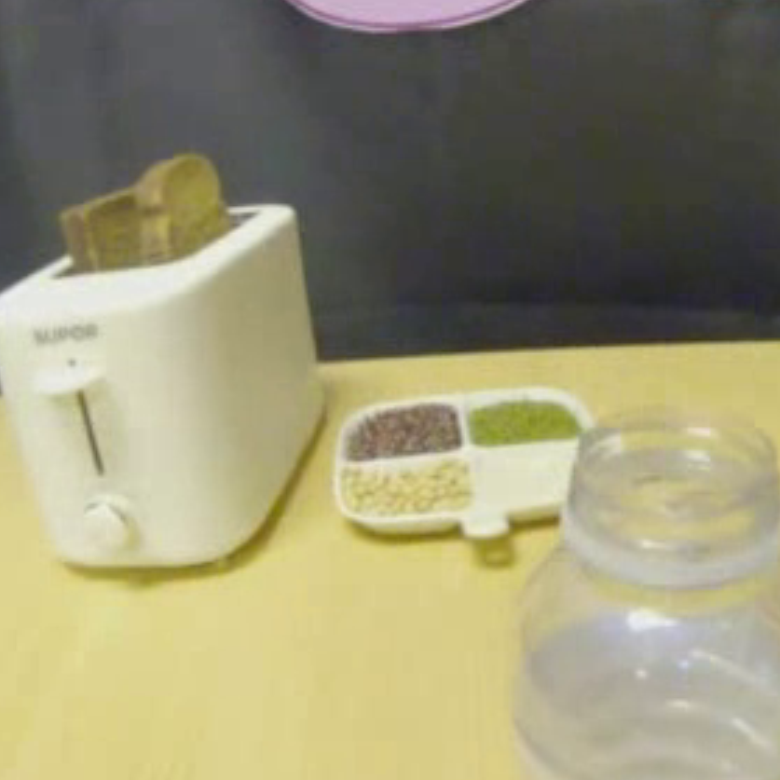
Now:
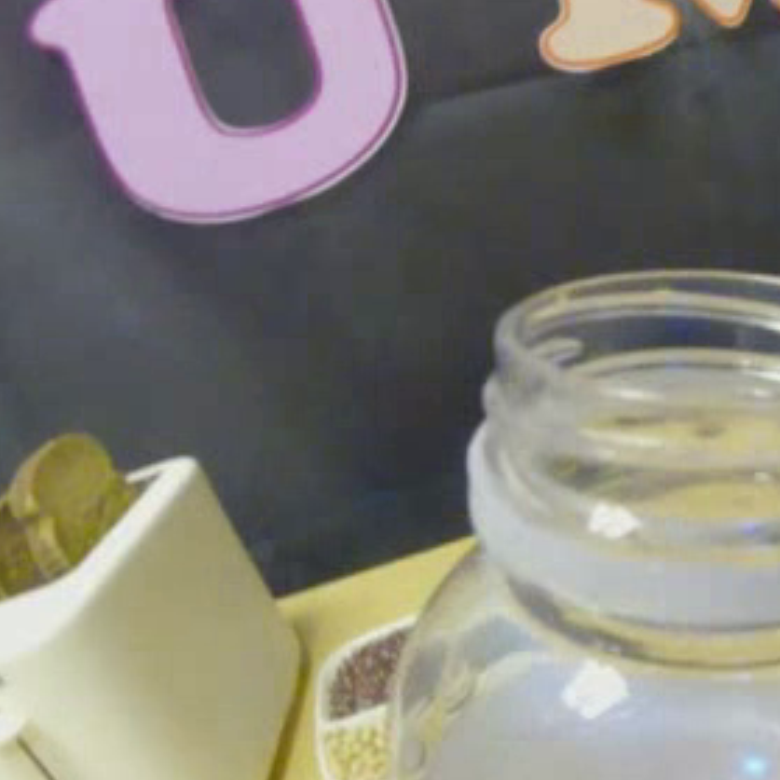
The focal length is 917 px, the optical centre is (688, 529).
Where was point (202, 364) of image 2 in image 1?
[291, 144]
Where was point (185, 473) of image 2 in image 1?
[282, 218]
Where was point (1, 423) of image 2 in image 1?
[89, 149]
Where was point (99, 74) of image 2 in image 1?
out of view
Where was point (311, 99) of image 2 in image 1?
out of view
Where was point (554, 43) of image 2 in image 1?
out of view
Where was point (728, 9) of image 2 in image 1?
out of view
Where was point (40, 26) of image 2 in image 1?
out of view
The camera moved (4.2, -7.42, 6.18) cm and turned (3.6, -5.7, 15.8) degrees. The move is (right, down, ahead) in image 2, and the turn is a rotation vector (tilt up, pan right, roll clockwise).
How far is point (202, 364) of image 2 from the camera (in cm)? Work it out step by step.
Match in image 1: (291, 144)
Lens distortion: too large to triangulate
Depth by eye ~ 68.1 cm
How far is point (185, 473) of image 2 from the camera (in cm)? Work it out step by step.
Match in image 1: (282, 218)
Lens distortion: too large to triangulate
Depth by eye ~ 43.5 cm
